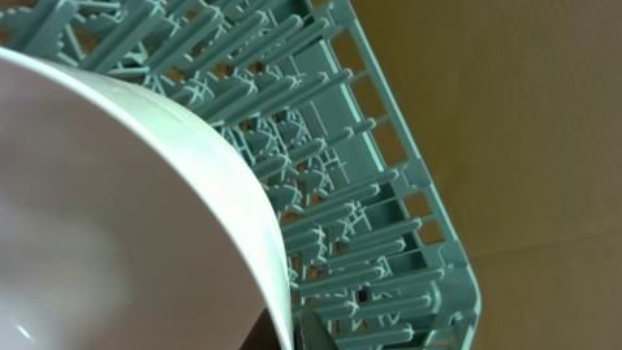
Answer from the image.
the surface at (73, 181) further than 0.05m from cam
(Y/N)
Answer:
Y
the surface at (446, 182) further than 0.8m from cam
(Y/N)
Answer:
N
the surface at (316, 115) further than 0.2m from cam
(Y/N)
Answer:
Y
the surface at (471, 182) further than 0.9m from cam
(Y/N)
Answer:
N
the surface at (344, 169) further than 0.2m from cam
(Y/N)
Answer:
Y
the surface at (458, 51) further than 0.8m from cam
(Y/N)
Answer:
N
